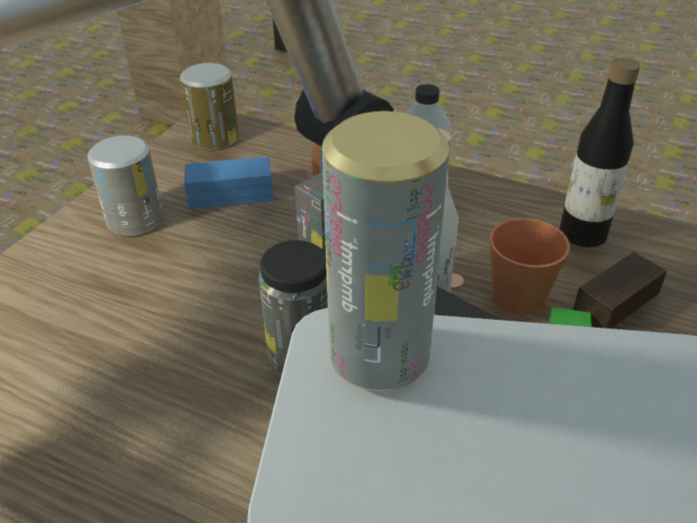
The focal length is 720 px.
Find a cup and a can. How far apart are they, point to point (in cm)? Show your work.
Cup: pixel (527, 248), depth ≈ 83.3 cm
Can: pixel (382, 245), depth ≈ 30.2 cm
Offset in the image plane ≈ 19.2 cm
Depth offset = 83.3 − 30.2 = 53.1 cm
Total distance = √(offset in the image plane² + depth offset²) = √(19.2² + 53.1²) = 56.5 cm
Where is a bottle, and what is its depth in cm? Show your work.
Pixel: (601, 160)
Edges: (580, 246), (627, 58)
Size in pixels = √((627 − 580)² + (246 − 58)²) = 194 px
Real size ≈ 23.5 cm
Depth = focal length × real size / size in pixels = 720 × 23.5 / 194 = 87.2 cm
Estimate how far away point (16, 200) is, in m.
2.629
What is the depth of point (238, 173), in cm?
96.6
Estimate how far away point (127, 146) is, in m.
0.891
